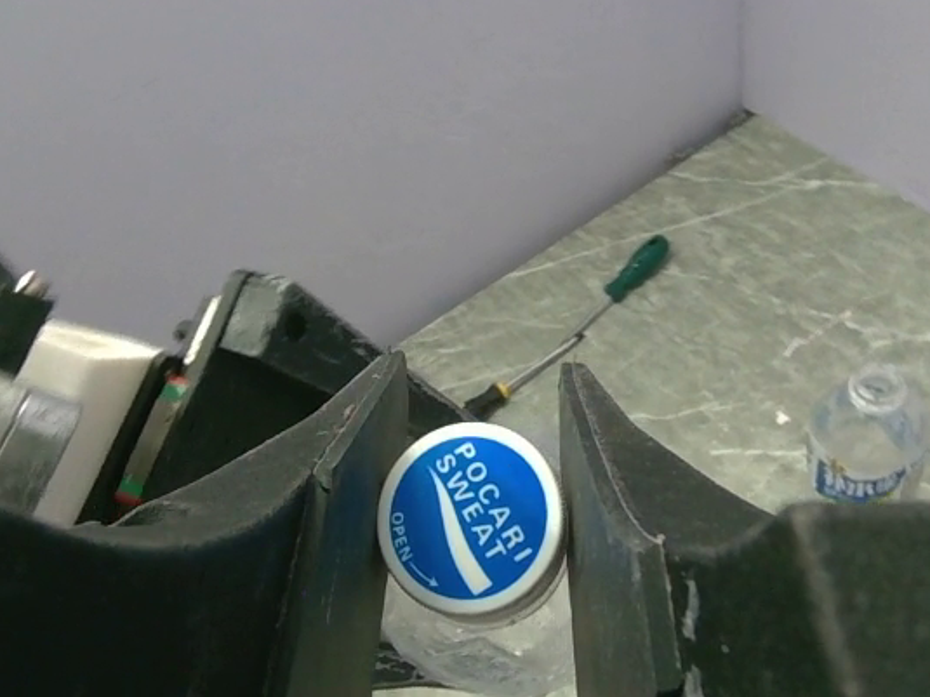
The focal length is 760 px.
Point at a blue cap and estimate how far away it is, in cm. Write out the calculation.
Position in the image: (470, 517)
Edges: (471, 423), (471, 616)
Size in the image = 616 - 423 = 193 px
True size ~ 2.8 cm
Depth = focal length * true size / size in the image = 760 * 2.8 / 193 = 11.0 cm
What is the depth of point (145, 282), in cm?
67.3
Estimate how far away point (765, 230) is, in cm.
79.4
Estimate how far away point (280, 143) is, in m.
0.67
